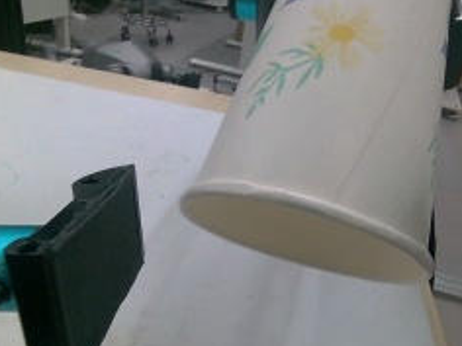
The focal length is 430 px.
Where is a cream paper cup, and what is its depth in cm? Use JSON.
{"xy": [310, 190], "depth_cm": 8.5}
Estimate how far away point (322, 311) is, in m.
0.254
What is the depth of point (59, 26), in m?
2.587
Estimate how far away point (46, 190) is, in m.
0.312
